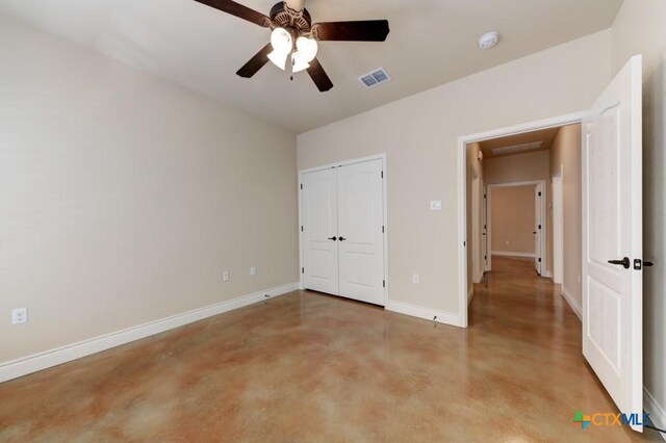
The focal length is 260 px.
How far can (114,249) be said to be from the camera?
2.67 meters

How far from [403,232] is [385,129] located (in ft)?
4.66

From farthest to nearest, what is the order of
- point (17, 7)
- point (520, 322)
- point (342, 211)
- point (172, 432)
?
point (342, 211)
point (520, 322)
point (17, 7)
point (172, 432)

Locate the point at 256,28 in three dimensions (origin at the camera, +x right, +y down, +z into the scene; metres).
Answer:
(-0.64, -1.61, 2.18)

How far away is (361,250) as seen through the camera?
3.89m

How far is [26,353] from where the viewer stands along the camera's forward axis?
7.16 feet

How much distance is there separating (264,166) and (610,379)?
425 centimetres

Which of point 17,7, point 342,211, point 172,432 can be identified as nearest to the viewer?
point 172,432

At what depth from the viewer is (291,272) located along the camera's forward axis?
15.0 feet

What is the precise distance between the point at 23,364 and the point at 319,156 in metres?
3.93

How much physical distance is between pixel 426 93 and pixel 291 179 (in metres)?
2.48

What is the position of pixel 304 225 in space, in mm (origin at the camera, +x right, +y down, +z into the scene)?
(-510, 65, 4660)

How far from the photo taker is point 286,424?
158cm

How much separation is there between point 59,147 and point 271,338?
266 centimetres

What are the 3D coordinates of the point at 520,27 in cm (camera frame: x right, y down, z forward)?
(155, -160, 215)

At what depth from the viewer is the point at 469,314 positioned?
336 cm

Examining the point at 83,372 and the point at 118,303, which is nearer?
the point at 83,372

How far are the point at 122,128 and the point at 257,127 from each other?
1.74 metres

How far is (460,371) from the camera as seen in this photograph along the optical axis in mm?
2109

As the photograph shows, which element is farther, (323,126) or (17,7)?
(323,126)

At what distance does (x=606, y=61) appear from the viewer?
219 centimetres

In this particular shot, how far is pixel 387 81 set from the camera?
297 centimetres
